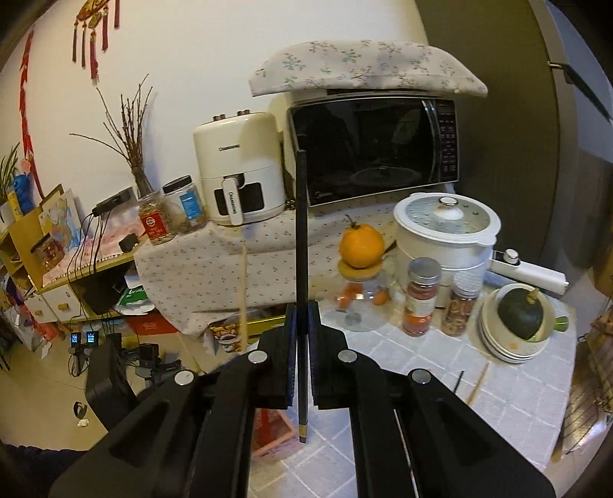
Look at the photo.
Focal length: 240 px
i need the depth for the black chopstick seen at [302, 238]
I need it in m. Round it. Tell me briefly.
The z-distance from the camera to the black chopstick seen at [302, 238] is 0.12 m.
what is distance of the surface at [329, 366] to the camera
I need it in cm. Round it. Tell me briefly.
In this image, the depth of the surface at [329, 366] is roughly 8 cm.
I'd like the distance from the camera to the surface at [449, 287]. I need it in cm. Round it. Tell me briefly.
The distance from the camera to the surface at [449, 287] is 38 cm.
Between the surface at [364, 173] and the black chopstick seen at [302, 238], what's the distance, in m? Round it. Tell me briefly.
Straight-line distance, the surface at [364, 173] to the black chopstick seen at [302, 238]: 0.47 m.
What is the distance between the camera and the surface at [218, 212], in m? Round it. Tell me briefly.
The surface at [218, 212] sits 0.61 m from the camera.
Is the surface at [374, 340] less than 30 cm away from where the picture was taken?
nope
